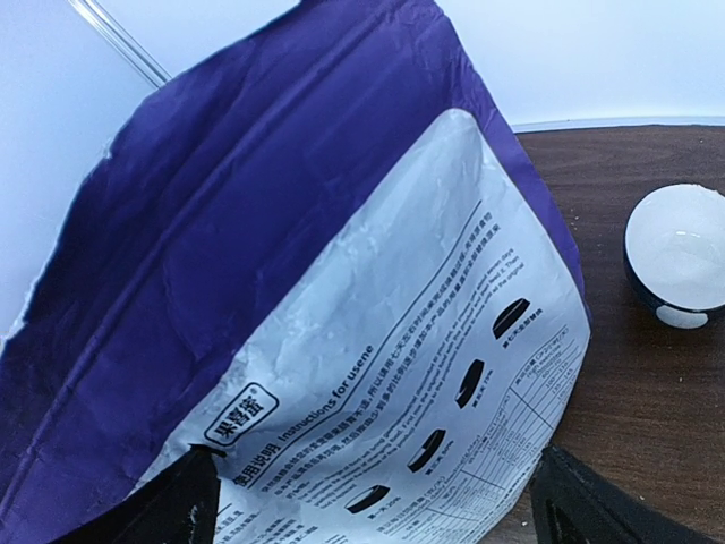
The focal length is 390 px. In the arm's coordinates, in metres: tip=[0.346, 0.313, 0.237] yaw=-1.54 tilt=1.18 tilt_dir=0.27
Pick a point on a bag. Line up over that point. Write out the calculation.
Bag: at (313, 274)
Going straight down, the gripper lands at: (444, 490)
Offset right in the picture ≈ 0.012 m, after correcting for the viewing angle (in raw pixels, the point is left of the landing spot)
Offset up in the picture ≈ 0.033 m
Picture right, in the arm's axes = (cos(yaw), sin(yaw)) = (cos(-1.54), sin(-1.54)) = (0.031, -1.000)
Picture up, in the arm's axes = (-sin(yaw), cos(yaw)) = (1.000, 0.031)
Move = offset right · picture right + offset up · picture up = 0.012 · (0.031, -1.000) + 0.033 · (1.000, 0.031) = (0.033, -0.011) m
Target = tip + move = (0.346, 0.313) + (0.033, -0.011) = (0.379, 0.302) m
Distance to move = √(0.033² + (-0.011)²) = 0.035 m
Lined up before the move (within 0.02 m)? 0.035 ≥ 0.02, so no
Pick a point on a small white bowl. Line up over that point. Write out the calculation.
Small white bowl: at (675, 227)
Going straight down, the gripper lands at: (444, 490)
Offset right in the picture ≈ 0.184 m
Offset up in the picture ≈ 0.162 m
Picture right, in the arm's axes = (cos(yaw), sin(yaw)) = (cos(-1.54), sin(-1.54)) = (0.031, -1.000)
Picture up, in the arm's axes = (-sin(yaw), cos(yaw)) = (1.000, 0.031)
Move = offset right · picture right + offset up · picture up = 0.184 · (0.031, -1.000) + 0.162 · (1.000, 0.031) = (0.168, -0.179) m
Target = tip + move = (0.346, 0.313) + (0.168, -0.179) = (0.514, 0.134) m
Distance to move = √(0.168² + (-0.179)²) = 0.245 m
Lined up before the move (within 0.02 m)? 0.245 ≥ 0.02, so no
